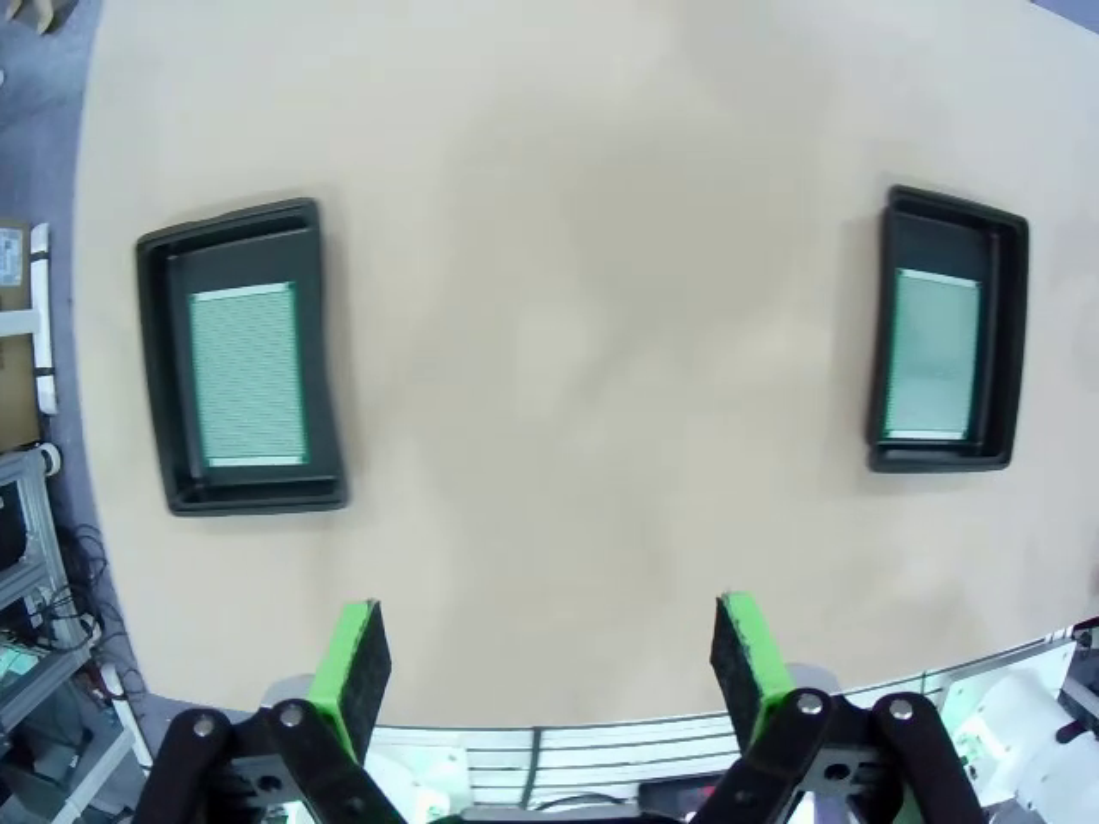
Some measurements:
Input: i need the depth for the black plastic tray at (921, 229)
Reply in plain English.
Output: It's about 37.0 cm away.
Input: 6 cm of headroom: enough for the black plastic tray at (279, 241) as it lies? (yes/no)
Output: Yes
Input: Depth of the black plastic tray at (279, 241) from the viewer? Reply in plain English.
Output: 36.2 cm or so.
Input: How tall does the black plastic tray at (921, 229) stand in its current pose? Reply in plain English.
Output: I'd say 3.2 cm.
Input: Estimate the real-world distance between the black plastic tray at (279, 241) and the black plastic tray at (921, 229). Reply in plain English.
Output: 43.9 cm
